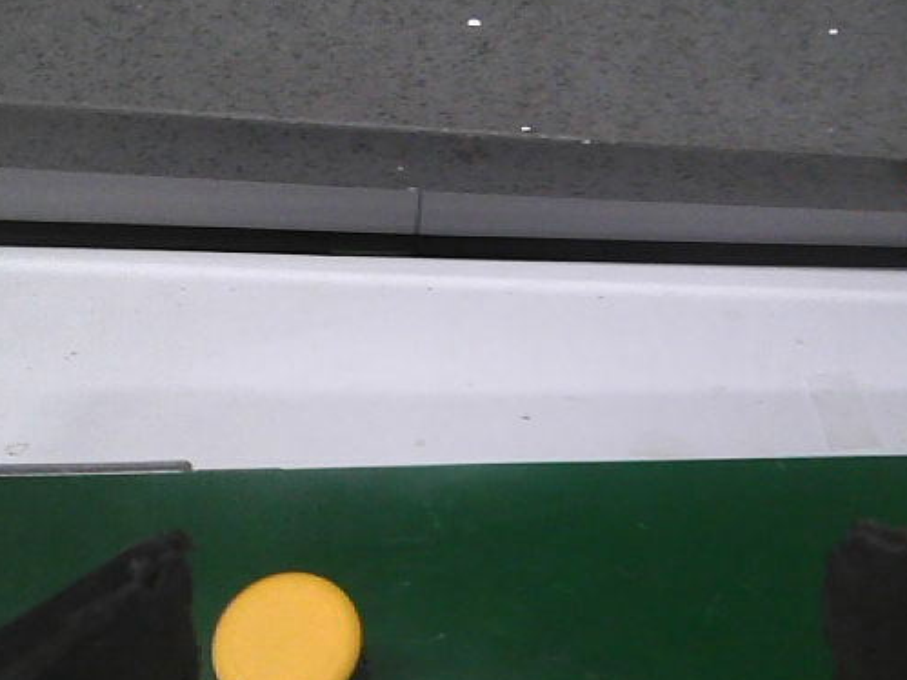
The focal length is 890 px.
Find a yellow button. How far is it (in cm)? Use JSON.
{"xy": [288, 637], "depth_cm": 24.8}
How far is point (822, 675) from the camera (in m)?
0.326
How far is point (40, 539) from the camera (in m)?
0.311
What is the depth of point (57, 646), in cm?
7.5
